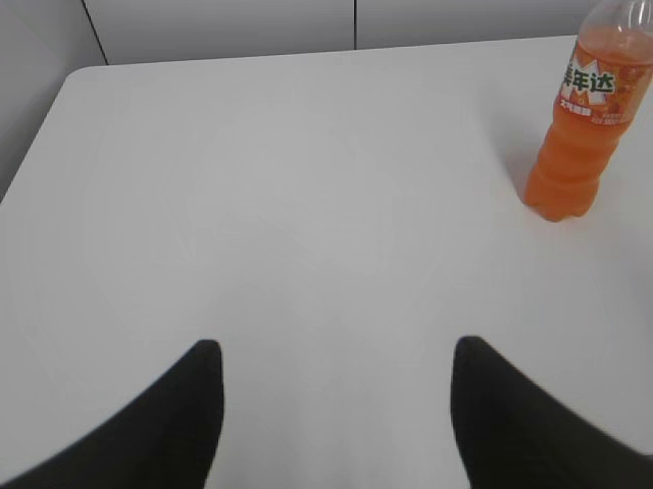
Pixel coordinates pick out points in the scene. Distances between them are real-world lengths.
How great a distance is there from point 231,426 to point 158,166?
0.315 meters

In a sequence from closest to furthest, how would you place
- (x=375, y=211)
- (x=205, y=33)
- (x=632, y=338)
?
1. (x=632, y=338)
2. (x=375, y=211)
3. (x=205, y=33)

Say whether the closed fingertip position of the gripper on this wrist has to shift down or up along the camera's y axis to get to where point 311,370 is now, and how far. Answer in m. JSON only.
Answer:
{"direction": "down", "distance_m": 0.073}

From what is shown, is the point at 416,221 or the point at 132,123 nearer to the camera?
the point at 416,221

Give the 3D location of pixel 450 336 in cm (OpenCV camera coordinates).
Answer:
(9.7, 8.5, 39.2)

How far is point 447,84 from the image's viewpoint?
63.4 cm

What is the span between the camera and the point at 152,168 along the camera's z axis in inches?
21.98

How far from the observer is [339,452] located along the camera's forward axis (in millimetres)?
339

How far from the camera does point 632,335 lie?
38.3 cm

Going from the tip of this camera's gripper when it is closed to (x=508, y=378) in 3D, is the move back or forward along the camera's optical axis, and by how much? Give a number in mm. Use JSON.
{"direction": "back", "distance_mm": 23}

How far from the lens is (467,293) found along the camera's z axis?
418 mm

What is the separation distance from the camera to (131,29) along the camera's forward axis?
2.536ft

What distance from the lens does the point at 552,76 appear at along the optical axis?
62.8 cm

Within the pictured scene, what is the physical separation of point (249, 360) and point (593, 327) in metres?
0.266

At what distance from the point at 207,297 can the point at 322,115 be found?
0.280 metres

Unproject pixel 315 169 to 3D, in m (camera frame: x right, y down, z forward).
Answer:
(-0.012, -0.063, 0.539)

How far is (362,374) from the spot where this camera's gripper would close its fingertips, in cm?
26.8

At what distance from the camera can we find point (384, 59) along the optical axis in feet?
2.248

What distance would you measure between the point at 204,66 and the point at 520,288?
1.702 ft

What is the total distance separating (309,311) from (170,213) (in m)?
0.189

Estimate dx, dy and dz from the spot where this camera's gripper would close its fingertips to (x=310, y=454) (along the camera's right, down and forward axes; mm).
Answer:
(-13, 117, 220)

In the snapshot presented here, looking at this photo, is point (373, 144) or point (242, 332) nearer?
point (242, 332)

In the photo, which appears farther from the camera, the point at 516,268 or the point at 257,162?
the point at 257,162

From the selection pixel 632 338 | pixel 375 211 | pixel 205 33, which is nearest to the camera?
pixel 632 338

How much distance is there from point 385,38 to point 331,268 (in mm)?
477

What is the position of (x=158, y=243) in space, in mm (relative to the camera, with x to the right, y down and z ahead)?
(-160, 15, 480)

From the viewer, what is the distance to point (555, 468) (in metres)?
0.071
